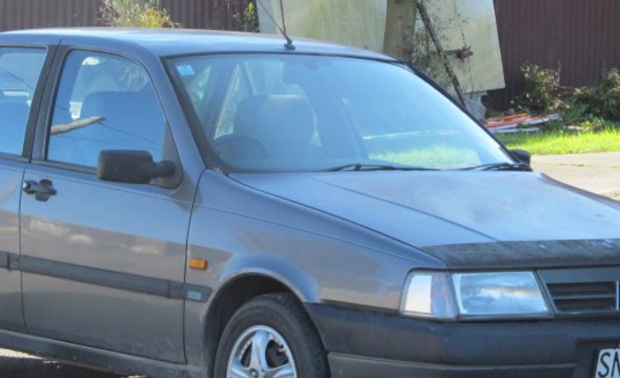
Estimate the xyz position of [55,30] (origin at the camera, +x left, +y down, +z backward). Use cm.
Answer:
(116, -72, -704)

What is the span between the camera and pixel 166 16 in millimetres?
16654

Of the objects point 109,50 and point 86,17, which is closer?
point 109,50

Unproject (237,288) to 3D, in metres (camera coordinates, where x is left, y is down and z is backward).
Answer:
(0.27, 0.37, -5.77)

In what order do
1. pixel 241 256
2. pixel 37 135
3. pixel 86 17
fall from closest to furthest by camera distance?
1. pixel 241 256
2. pixel 37 135
3. pixel 86 17

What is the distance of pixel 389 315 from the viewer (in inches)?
206

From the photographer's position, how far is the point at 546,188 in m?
6.28

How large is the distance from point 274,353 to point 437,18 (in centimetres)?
1224

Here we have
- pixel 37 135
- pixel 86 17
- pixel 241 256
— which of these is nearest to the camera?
pixel 241 256

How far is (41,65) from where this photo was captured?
6.88 m

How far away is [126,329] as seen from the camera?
6112mm

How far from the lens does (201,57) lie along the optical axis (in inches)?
255

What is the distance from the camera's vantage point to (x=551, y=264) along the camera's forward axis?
5.30m

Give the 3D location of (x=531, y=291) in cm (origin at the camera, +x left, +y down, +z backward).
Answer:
(-75, 35, -527)

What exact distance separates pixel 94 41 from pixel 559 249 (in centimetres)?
239

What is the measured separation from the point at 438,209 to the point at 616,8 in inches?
577

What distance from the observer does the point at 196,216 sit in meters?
5.85

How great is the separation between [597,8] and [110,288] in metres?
14.4

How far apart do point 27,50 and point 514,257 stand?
109 inches

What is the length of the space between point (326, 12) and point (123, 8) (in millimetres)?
2296

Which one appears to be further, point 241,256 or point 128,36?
point 128,36

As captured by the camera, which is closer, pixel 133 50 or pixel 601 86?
pixel 133 50

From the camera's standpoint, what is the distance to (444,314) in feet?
16.9
